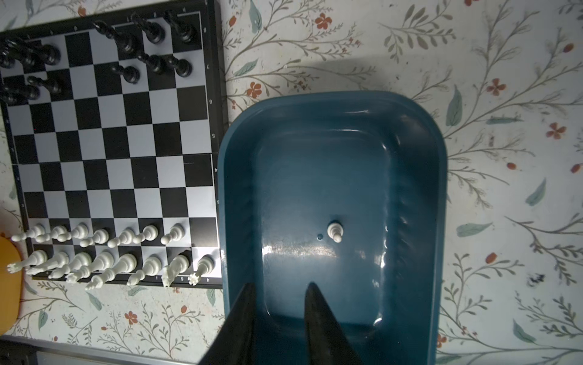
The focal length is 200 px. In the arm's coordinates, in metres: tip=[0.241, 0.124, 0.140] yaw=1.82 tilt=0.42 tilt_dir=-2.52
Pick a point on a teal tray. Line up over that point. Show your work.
Teal tray: at (227, 189)
Going straight down, the gripper lands at: (297, 218)
Offset right in the image ≈ -0.054 m
Offset up in the image ≈ 0.035 m
Image right, in the arm's axes = (cos(yaw), sin(yaw)) = (cos(1.82), sin(1.82)) = (-0.247, 0.969)
Image up, in the arm's axes = (-sin(yaw), cos(yaw)) = (-0.969, -0.247)
Move = offset right × image right + offset up × image up = -0.054 × (-0.247, 0.969) + 0.035 × (-0.969, -0.247) = (-0.021, -0.061) m
Target = tip + move = (0.241, 0.124) + (-0.021, -0.061) = (0.220, 0.063) m
Distance to move = √((-0.021)² + (-0.061)²) = 0.065 m
Lined up before the move (within 0.02 m)? 0.065 ≥ 0.02, so no
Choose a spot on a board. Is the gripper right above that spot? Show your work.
Board: at (110, 142)
Going straight down, the gripper lands at: (297, 218)
Offset right in the image ≈ -0.209 m
Offset up in the image ≈ 0.077 m
Image right, in the arm's axes = (cos(yaw), sin(yaw)) = (cos(1.82), sin(1.82)) = (-0.247, 0.969)
Image up, in the arm's axes = (-sin(yaw), cos(yaw)) = (-0.969, -0.247)
Move = offset right × image right + offset up × image up = -0.209 × (-0.247, 0.969) + 0.077 × (-0.969, -0.247) = (-0.023, -0.222) m
Target = tip + move = (0.241, 0.124) + (-0.023, -0.222) = (0.218, -0.098) m
Distance to move = √((-0.023)² + (-0.222)²) = 0.223 m
Lined up (within 0.02 m)? 0.223 ≥ 0.02, so no
